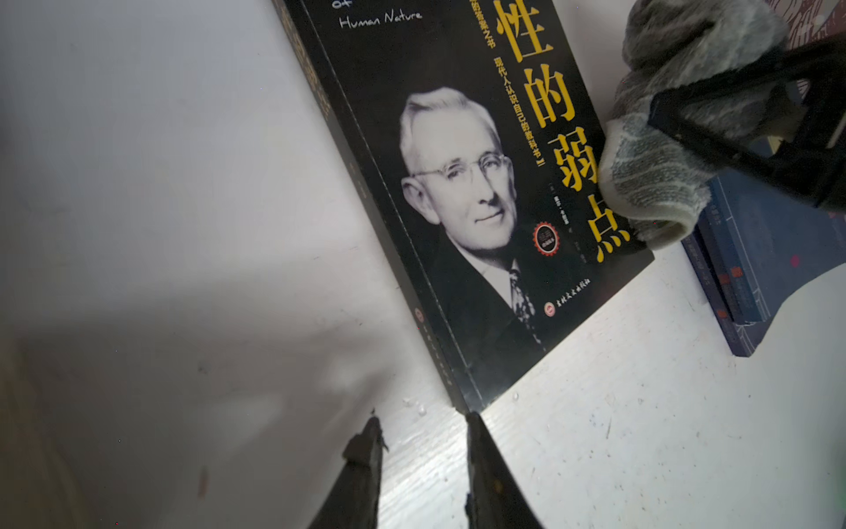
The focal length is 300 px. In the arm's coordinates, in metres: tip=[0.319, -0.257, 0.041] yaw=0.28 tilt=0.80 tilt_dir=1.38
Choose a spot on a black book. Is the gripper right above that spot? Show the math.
Black book: at (454, 102)
Where the gripper would land: (388, 405)
Error right in the picture ≈ 0.022 m
Error up in the picture ≈ 0.129 m
Picture right, in the arm's axes = (cos(yaw), sin(yaw)) = (cos(0.28), sin(0.28)) = (0.961, 0.276)
Picture up, in the arm's axes = (-sin(yaw), cos(yaw)) = (-0.276, 0.961)
Move = error right × picture right + error up × picture up = 0.022 × (0.961, 0.276) + 0.129 × (-0.276, 0.961) = (-0.014, 0.130) m
New position = tip + move = (0.319, -0.257) + (-0.014, 0.130) = (0.305, -0.127) m
Distance to move = √((-0.014)² + 0.130²) = 0.131 m
Lined up (within 0.02 m)? 0.131 ≥ 0.02, so no
